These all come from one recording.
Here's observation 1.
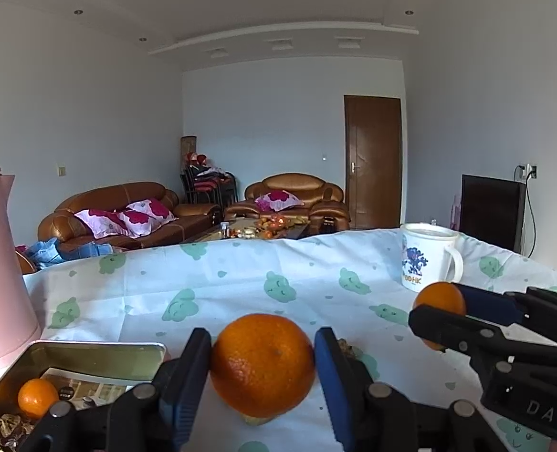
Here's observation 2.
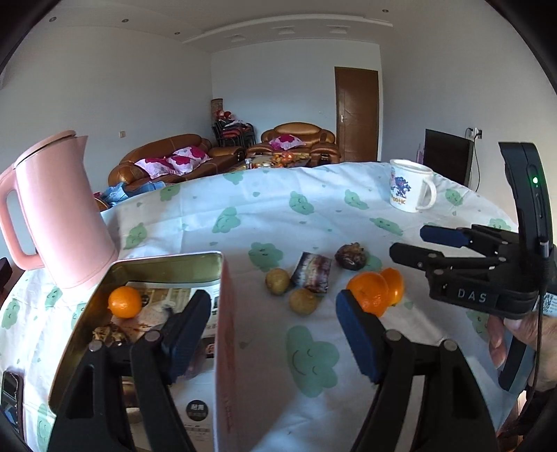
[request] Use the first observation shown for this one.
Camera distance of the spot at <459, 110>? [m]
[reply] about 2.3 m
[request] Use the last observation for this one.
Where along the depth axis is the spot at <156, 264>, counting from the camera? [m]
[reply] about 0.2 m
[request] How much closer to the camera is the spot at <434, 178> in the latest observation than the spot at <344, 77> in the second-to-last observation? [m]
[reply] 3.6 m
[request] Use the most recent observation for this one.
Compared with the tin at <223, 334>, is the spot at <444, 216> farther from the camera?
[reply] yes
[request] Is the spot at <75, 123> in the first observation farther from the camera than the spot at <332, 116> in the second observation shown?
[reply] no
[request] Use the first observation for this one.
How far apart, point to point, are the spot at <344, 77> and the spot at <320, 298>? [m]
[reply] about 4.5 m
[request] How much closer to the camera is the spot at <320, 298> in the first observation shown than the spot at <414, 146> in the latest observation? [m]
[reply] 1.9 m
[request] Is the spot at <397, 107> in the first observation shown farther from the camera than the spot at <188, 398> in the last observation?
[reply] yes
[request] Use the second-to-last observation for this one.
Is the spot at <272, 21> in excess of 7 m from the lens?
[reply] no
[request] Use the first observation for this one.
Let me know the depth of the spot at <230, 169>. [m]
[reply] about 4.5 m
